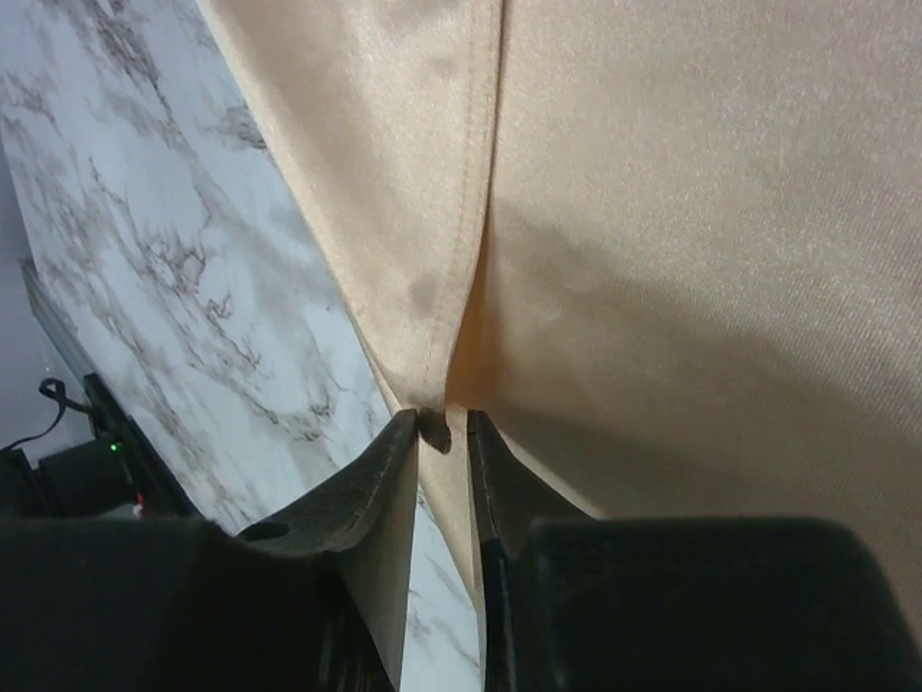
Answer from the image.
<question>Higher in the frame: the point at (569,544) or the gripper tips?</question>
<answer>the gripper tips</answer>
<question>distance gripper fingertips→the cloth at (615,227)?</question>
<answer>67 millimetres</answer>
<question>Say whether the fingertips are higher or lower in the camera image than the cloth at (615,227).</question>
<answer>lower</answer>
